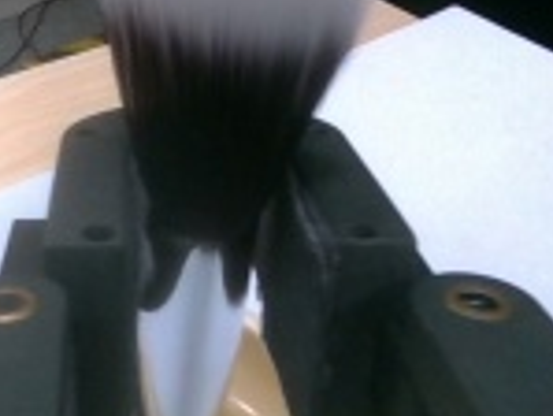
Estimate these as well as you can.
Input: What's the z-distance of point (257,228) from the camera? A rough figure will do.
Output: Approximately 4 inches.
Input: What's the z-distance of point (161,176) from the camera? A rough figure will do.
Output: Approximately 3 inches.
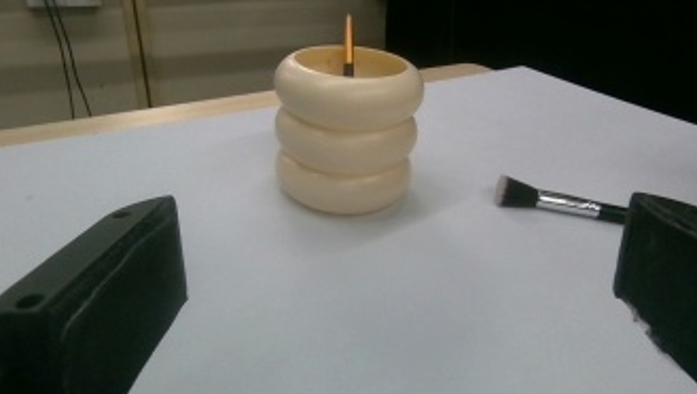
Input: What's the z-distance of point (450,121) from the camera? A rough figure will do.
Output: Approximately 19 inches.
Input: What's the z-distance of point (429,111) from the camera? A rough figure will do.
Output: Approximately 20 inches.
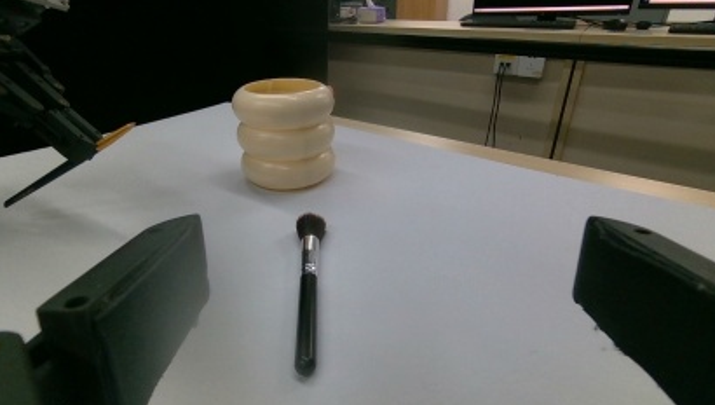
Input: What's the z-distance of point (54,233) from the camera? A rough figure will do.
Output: Approximately 13 inches.
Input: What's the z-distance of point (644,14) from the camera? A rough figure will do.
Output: Approximately 54 inches.
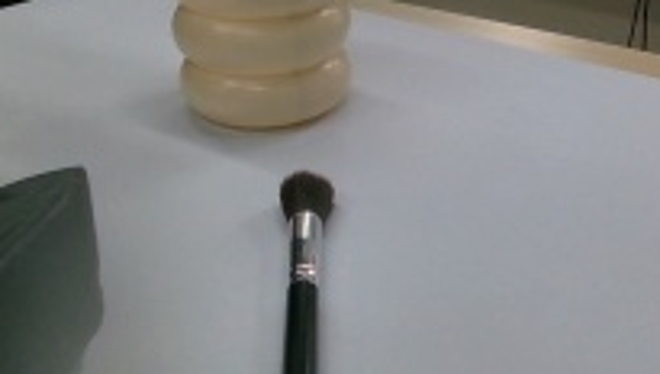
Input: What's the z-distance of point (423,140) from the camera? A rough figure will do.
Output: Approximately 15 inches.
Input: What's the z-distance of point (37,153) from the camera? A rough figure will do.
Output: Approximately 15 inches.
